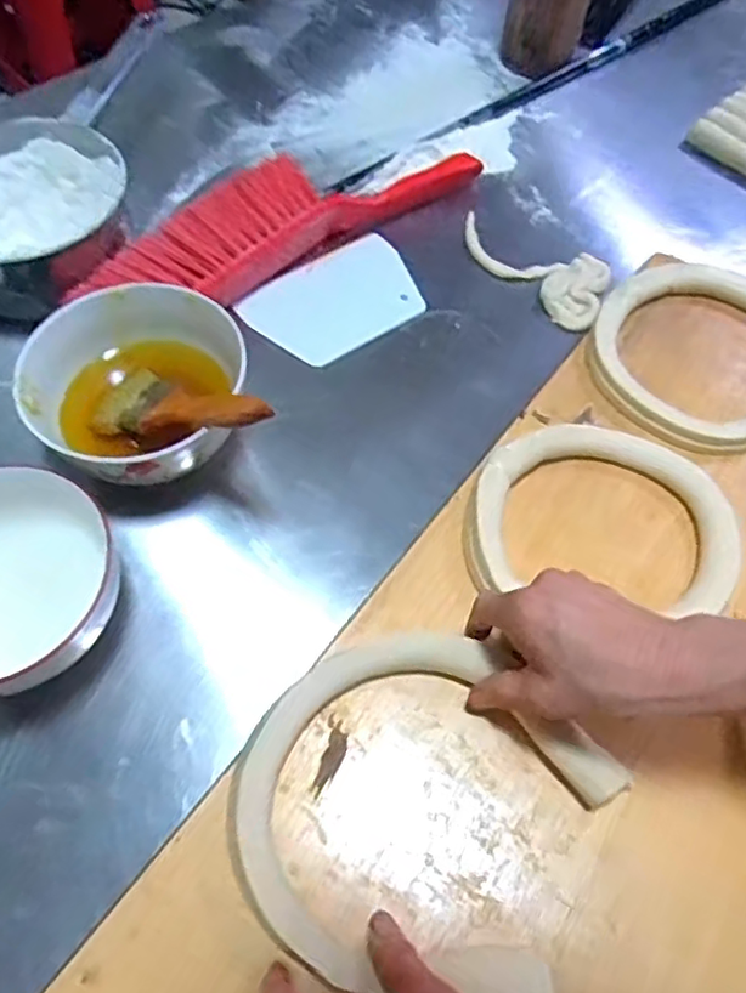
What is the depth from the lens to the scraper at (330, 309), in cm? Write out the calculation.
Opposite edges: (252, 330), (398, 252)
Physical size across the view ~ 13.8 cm
Size in pixels = sqrt((398 - 252)**2 + (330 - 252)**2) = 166 px
Focal length ~ 740 px
Depth = focal length * physical size / size in pixels = 740 * 13.8 / 166 = 61.5 cm
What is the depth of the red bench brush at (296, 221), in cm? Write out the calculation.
Opposite edges: (65, 301), (481, 163)
Physical size across the view ~ 37.3 cm
Size in pixels = sqrt((481 - 65)**2 + (301 - 163)**2) = 438 px
Depth = focal length * physical size / size in pixels = 740 * 37.3 / 438 = 63.0 cm
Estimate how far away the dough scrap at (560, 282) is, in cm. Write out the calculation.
Opposite edges: (463, 234), (607, 291)
Physical size across the view ~ 13.2 cm
Size in pixels = sqrt((607 - 463)**2 + (291 - 234)**2) = 155 px
Depth = focal length * physical size / size in pixels = 740 * 13.2 / 155 = 63.0 cm
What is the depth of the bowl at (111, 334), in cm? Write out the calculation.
Opposite edges: (12, 378), (246, 378)
Physical size across the view ~ 16.4 cm
Size in pixels = 246 - 12 = 234 px
Depth = focal length * physical size / size in pixels = 740 * 16.4 / 234 = 51.9 cm
